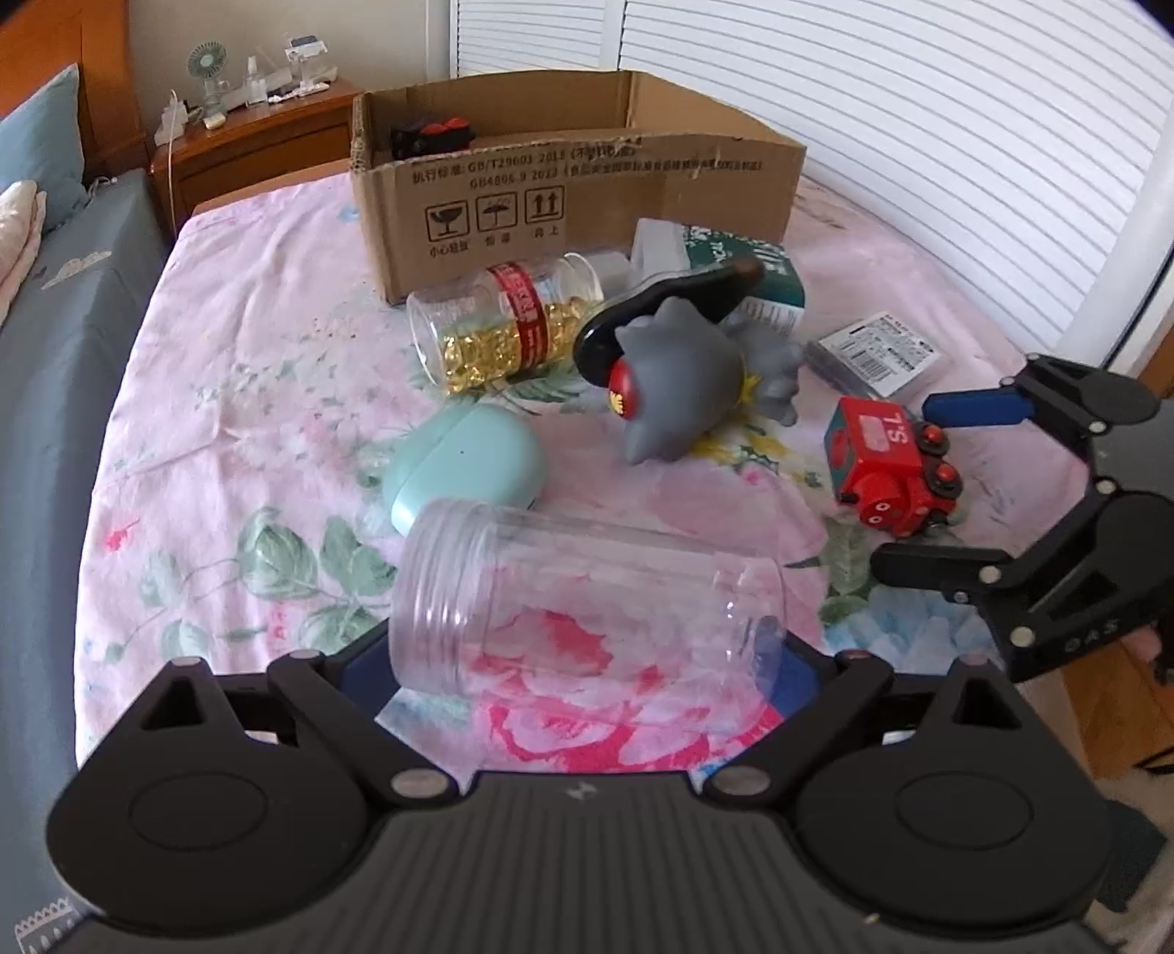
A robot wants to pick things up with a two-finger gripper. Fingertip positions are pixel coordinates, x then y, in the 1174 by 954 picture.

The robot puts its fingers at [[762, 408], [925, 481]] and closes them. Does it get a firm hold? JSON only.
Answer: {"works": false, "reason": "blocked"}

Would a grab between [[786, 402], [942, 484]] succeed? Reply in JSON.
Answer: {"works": false, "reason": "blocked"}

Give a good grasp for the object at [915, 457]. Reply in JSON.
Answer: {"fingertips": [[798, 432], [958, 506]]}

